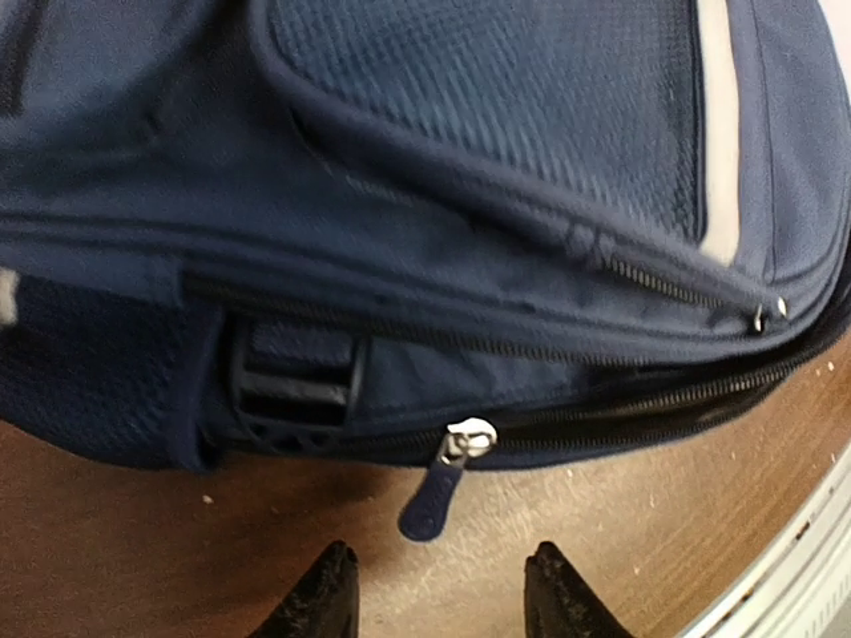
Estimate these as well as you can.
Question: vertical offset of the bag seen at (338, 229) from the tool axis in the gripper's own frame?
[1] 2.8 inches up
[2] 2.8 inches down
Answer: 1

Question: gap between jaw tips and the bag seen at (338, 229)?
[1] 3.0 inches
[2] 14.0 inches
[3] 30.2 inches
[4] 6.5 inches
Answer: 1

